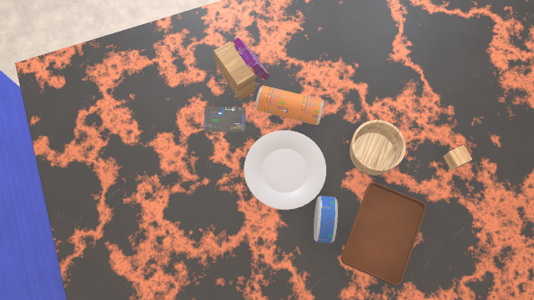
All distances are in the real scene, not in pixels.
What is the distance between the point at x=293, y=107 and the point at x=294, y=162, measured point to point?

Approx. 11 centimetres.

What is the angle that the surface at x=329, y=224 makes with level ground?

Approx. 22 degrees.

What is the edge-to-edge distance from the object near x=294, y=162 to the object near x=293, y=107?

Approx. 2 centimetres.

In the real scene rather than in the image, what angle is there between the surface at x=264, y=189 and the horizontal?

Approx. 20 degrees.

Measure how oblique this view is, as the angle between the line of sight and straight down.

Approx. 18 degrees.

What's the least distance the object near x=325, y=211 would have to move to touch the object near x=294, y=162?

Approx. 1 centimetre.

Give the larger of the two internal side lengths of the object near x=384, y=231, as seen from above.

Approx. 16 centimetres.

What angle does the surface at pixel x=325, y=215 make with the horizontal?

Approx. 1 degree.

